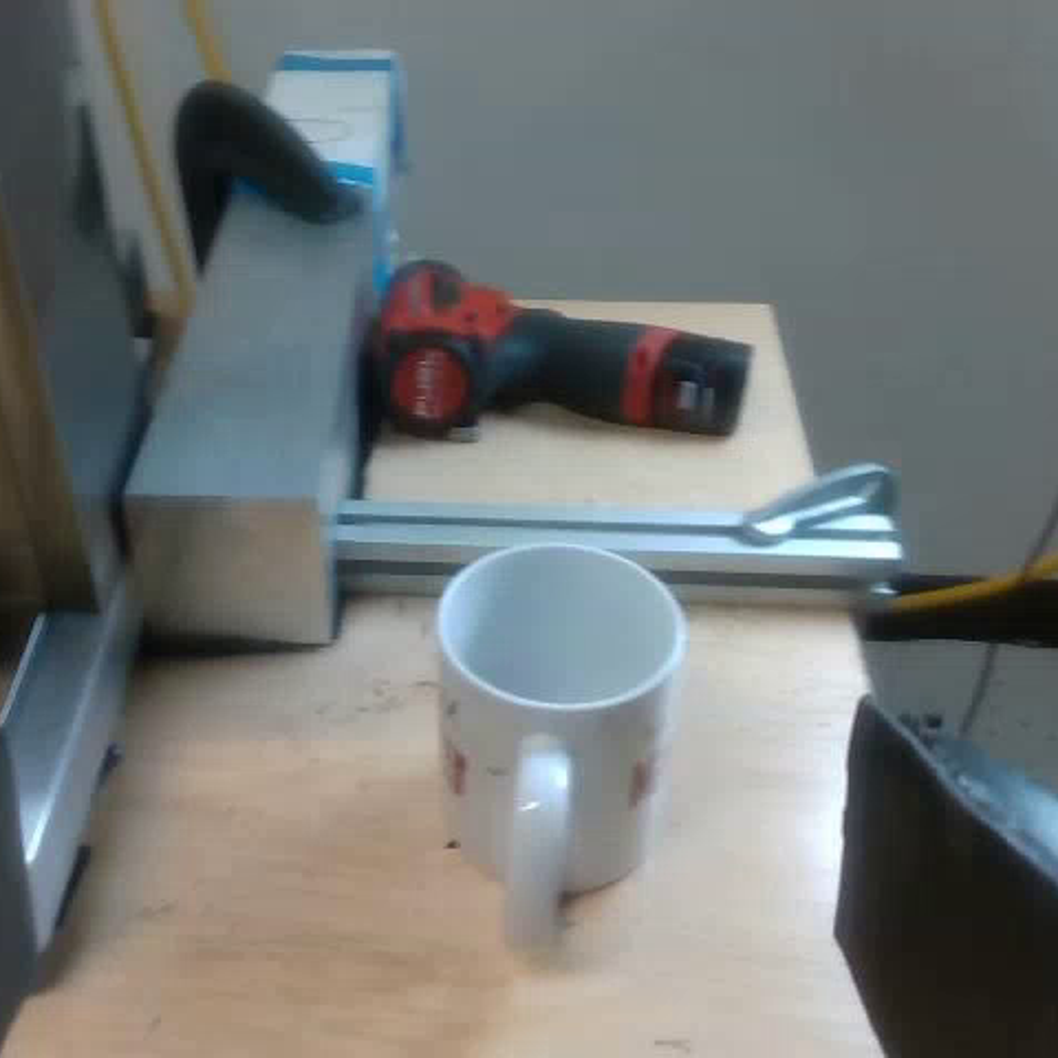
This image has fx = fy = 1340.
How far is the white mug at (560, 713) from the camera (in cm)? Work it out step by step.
Real size ≈ 12.1 cm
Edge pixels: (560, 545), (560, 895)
Apparent size = 895 - 545 = 350 px
Distance = focal length × real size / apparent size = 1340 × 12.1 / 350 = 46.3 cm
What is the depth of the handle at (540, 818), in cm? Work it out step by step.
Real size ≈ 6.8 cm
Edge pixels: (527, 945), (550, 737)
Apparent size = √((550 - 527)² + (945 - 737)²) = 209 px
Distance = focal length × real size / apparent size = 1340 × 6.8 / 209 = 43.6 cm
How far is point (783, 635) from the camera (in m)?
0.568
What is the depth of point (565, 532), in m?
0.578
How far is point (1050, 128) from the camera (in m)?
1.213
